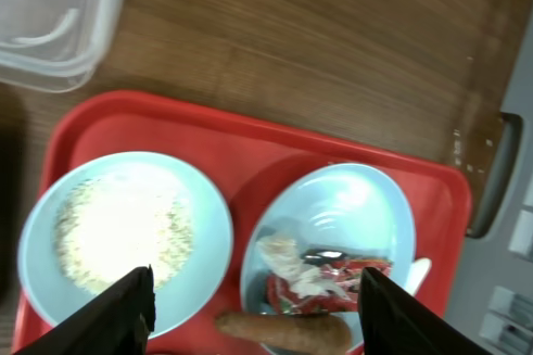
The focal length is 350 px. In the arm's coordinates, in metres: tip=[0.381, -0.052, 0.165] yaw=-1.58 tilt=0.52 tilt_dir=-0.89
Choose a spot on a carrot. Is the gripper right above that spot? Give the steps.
Carrot: pixel (315, 334)
Going straight down, the gripper lands at: (160, 177)
Error right in the image ~ 0.115 m
Error up in the image ~ -0.133 m
Image right, in the arm's axes = (cos(yaw), sin(yaw)) = (cos(-1.58), sin(-1.58)) = (-0.009, -1.000)
Image up, in the arm's axes = (-sin(yaw), cos(yaw)) = (1.000, -0.009)
Move = error right * image right + error up * image up = 0.115 * (-0.009, -1.000) + (-0.133) * (1.000, -0.009) = (-0.134, -0.114) m
Target = tip + move = (0.381, -0.052) + (-0.134, -0.114) = (0.247, -0.166) m
Length of the move = sqrt((-0.134)**2 + (-0.114)**2) = 0.176 m
Lined up (within 0.02 m)? 0.176 >= 0.02, so no
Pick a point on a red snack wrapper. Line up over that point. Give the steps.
Red snack wrapper: pixel (341, 271)
Going straight down, the gripper lands at: (160, 177)
Error right in the image ~ 0.158 m
Error up in the image ~ -0.097 m
Image right, in the arm's axes = (cos(yaw), sin(yaw)) = (cos(-1.58), sin(-1.58)) = (-0.009, -1.000)
Image up, in the arm's axes = (-sin(yaw), cos(yaw)) = (1.000, -0.009)
Move = error right * image right + error up * image up = 0.158 * (-0.009, -1.000) + (-0.097) * (1.000, -0.009) = (-0.098, -0.157) m
Target = tip + move = (0.381, -0.052) + (-0.098, -0.157) = (0.283, -0.209) m
Length of the move = sqrt((-0.098)**2 + (-0.157)**2) = 0.185 m
Lined up already (within 0.02 m)? 0.185 >= 0.02, so no
